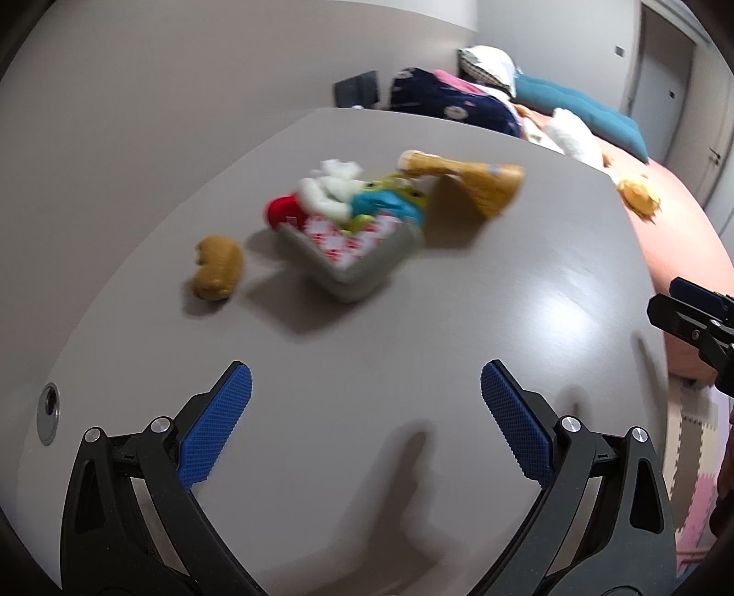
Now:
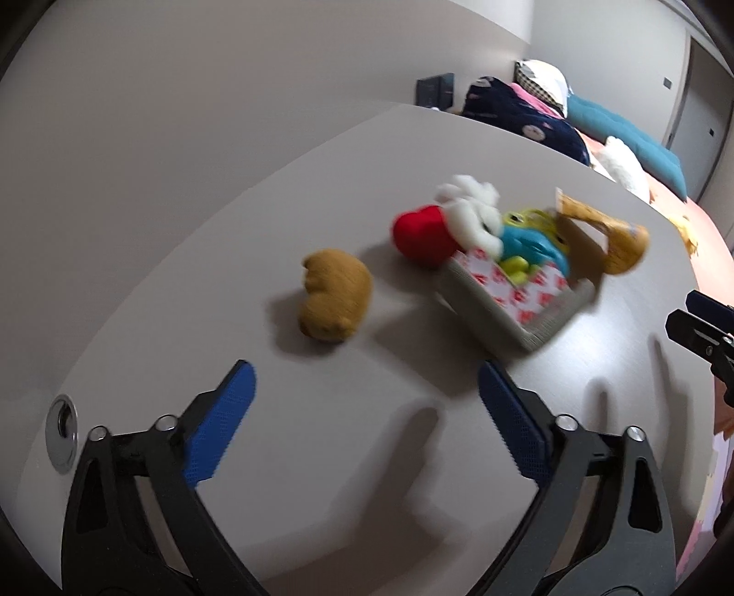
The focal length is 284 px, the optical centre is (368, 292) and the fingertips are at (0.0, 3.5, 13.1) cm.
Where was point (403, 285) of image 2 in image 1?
[277, 256]
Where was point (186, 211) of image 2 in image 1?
[133, 227]
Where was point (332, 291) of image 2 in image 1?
[209, 263]
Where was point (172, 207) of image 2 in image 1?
[122, 225]
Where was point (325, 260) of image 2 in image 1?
[207, 242]
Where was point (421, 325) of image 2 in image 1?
[287, 283]
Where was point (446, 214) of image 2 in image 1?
[296, 193]
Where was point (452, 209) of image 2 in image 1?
[299, 188]
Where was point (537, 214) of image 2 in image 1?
[398, 178]
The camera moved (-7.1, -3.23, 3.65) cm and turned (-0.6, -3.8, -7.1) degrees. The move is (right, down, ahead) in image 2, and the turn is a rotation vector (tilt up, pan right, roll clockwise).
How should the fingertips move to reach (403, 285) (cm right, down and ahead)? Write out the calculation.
Match in image 1: (277, 256)
Lens distortion: small
Corrected for the turn = (277, 256) rotated by (0.6, 3.8, 7.1) degrees = (302, 244)
Parallax in x = 302 - 403 = -101 px
Pixels from centre = 302 - 368 = -66 px
Depth = (focal length × move right - pixels from centre × move ahead) / parallax = (284 × (-7.1) - (-66) × 3.65) / (-101) = (-2016.4 - (-240.9)) / (-101) = -1775.5 / (-101) = 17.6 cm
Right of the camera = (x - centre x) × depth / focal length = (403 - 368) × 17.6 / 284 = 2.2 cm
Down from the camera = (y - centre y) × depth / focal length = (285 - 292) × 17.6 / 284 = -0.4 cm
Offset = (right, down, depth) - fingertips = (2.2, -0.4, 17.6) - (0.0, 3.5, 13.1) = (2.2, -3.9, 4.5) cm
Between the fingers? no
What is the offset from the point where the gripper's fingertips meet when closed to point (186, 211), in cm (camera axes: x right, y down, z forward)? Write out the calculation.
Match in image 1: (133, 227)
Lens distortion: too large to triangulate
Depth by eye ≈ 19.0 cm
Right of the camera ≈ -14.8 cm
Down from the camera ≈ -6.6 cm
Offset = (right, down, depth) - fingertips = (-14.8, -6.6, 19.0) - (0.0, 3.5, 13.1) = (-14.8, -10.1, 5.9) cm
Between the fingers? no
